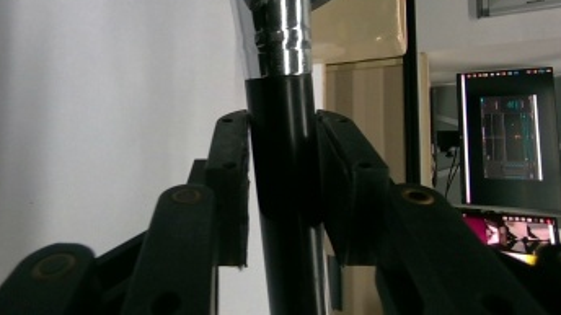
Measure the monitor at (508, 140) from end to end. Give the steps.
Physical span: about 59.8 cm
Edges: (505, 71), (512, 206)
Span in the image = sqrt((512 - 505)^2 + (206 - 71)^2) = 135 px
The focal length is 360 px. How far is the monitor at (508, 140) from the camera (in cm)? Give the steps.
Distance from the camera = focal length * physical span / span in the image = 360 * 59.8 / 135 = 159.5 cm
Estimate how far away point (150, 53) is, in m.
0.19
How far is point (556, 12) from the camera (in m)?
1.18
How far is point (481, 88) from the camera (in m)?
1.62
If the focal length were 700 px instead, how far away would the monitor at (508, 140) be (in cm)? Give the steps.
Distance from the camera = focal length * physical span / span in the image = 700 * 59.8 / 135 = 310.1 cm
